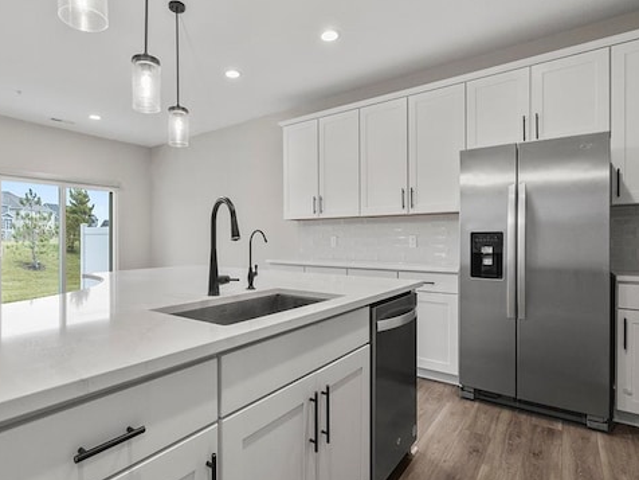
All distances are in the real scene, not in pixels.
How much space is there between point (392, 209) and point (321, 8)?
5.69ft

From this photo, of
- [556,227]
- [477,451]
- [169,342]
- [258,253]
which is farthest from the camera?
[258,253]

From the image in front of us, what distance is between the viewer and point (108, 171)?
5.67 metres

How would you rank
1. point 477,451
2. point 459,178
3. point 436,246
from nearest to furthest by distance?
point 477,451 < point 459,178 < point 436,246

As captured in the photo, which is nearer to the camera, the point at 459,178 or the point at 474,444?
the point at 474,444

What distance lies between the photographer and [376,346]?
1679 millimetres

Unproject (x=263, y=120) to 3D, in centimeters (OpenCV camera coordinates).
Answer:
(-74, -153, 495)

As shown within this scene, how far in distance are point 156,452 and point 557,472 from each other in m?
2.13

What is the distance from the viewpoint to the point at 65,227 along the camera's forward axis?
519 centimetres

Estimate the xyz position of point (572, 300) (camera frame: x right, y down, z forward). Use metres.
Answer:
(1.56, 0.38, 2.59)

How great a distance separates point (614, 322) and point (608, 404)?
1.61 feet

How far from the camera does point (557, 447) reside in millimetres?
2317

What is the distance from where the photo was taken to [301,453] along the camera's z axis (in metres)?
1.21

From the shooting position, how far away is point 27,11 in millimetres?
2438

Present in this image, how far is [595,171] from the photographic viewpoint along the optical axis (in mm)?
2533

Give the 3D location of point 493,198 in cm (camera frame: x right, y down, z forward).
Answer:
(119, -29, 284)

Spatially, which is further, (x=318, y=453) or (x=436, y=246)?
(x=436, y=246)

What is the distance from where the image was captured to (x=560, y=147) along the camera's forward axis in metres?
2.63

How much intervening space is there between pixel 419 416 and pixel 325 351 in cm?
165

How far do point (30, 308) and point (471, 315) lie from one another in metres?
2.68

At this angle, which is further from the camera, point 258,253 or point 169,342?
point 258,253

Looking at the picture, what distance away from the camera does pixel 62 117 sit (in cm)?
464

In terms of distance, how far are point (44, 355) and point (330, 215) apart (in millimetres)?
3374
